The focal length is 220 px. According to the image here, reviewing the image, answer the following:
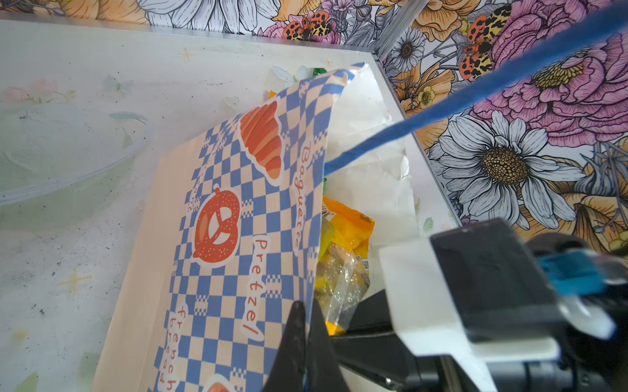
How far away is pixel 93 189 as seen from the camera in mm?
331

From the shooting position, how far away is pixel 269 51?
0.573 metres

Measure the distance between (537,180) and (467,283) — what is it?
68.6 cm

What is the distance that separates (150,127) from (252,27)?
368mm

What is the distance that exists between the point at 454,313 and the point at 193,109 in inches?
19.40

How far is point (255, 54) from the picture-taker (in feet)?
1.812

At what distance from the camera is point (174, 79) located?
17.44 inches

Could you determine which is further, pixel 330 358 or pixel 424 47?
pixel 424 47

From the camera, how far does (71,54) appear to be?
386 mm

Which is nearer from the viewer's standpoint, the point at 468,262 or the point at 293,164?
the point at 468,262

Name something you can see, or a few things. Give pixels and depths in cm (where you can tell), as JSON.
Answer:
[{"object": "blue cord handle", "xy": [476, 88]}, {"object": "paper bag", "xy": [234, 210], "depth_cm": 16.2}]

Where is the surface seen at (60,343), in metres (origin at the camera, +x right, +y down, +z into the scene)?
(-0.297, 0.176, 0.266)

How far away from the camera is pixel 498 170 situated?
23.23 inches

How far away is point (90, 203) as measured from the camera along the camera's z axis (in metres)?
0.324

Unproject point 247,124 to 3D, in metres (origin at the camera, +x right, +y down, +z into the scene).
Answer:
(-0.046, -0.047, 0.171)

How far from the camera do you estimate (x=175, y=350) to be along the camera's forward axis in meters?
0.158

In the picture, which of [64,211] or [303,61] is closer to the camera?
[64,211]

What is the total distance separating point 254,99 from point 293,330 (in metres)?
0.500
